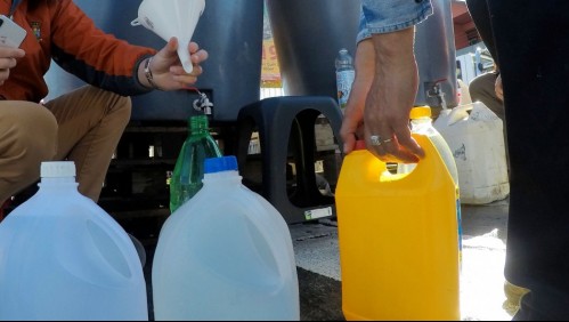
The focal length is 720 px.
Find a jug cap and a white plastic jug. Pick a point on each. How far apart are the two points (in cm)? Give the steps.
Jug cap: pixel (57, 169), depth ≈ 101.4 cm
White plastic jug: pixel (477, 151), depth ≈ 233.1 cm
Gap in the image plane ≈ 94.9 cm
Depth gap = 233.1 − 101.4 = 131.7 cm
Straight-line distance = √(gap in the image plane² + depth gap²) = √(94.9² + 131.7²) = 162.3 cm
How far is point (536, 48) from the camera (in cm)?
114.2
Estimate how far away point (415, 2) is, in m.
1.100
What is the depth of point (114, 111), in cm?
156.2
